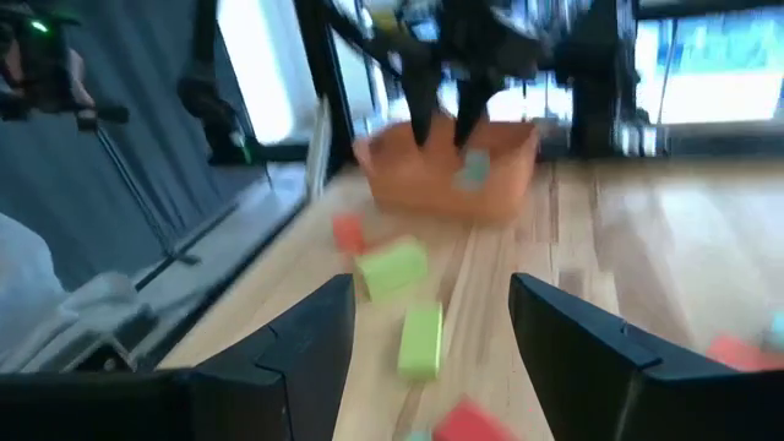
Which of the orange block at (x=347, y=222) or the light green bar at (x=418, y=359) could the wrist camera touch with a longer straight move?
=> the orange block
If a function returns true when its first argument is farther from the camera, does `check(the light green bar, the orange block at (x=347, y=222))` return true?
=> no
Which direction in the picture, left or right, would the orange block at (x=347, y=222) travel if it were pushed directly away from the gripper?
=> left
